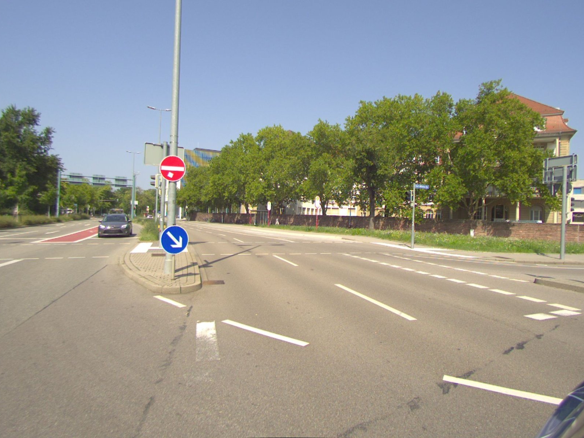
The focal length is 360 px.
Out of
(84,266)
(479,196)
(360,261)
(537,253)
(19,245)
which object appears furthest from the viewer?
(479,196)

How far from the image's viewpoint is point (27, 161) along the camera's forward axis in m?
59.9

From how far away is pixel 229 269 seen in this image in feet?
32.2

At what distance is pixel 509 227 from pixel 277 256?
136 ft

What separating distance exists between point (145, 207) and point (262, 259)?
5188mm

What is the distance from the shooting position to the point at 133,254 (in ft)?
39.2

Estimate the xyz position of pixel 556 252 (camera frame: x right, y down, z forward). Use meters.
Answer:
(15.40, 1.87, 21.27)

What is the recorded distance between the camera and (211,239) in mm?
20770

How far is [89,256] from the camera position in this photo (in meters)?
12.5

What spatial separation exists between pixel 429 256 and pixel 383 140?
2445cm

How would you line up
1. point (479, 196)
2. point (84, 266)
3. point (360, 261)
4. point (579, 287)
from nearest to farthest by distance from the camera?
point (579, 287), point (84, 266), point (360, 261), point (479, 196)

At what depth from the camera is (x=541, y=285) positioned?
26.9 feet

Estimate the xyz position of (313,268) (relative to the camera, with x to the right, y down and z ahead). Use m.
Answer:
(0.62, 1.35, 10.33)

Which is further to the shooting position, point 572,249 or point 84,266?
point 572,249

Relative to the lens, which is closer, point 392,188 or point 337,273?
point 337,273

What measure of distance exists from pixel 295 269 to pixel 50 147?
7487 centimetres

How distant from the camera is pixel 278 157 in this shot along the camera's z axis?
58.9 metres

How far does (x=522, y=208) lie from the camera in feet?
180

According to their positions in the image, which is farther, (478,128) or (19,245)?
(478,128)

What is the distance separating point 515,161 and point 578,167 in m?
25.8

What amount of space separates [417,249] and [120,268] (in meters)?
14.2

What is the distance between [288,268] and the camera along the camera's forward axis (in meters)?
10.3

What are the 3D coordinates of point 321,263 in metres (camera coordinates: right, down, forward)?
(0.94, 1.35, 11.51)
